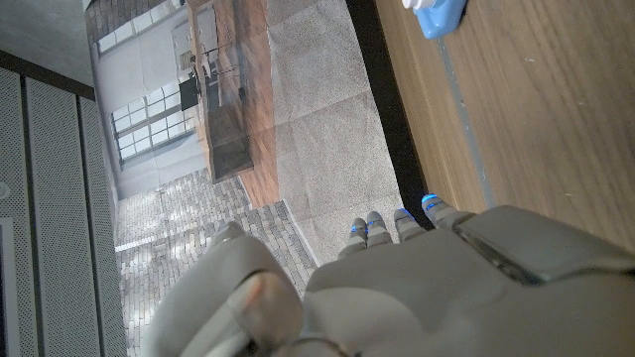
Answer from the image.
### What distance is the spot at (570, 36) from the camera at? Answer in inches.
4

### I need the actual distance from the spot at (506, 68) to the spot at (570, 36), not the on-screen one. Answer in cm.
5

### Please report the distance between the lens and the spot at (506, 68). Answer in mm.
162

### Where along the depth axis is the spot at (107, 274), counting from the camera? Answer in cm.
103

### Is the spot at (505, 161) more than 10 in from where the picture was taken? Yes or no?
no

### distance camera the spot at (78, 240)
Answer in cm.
100

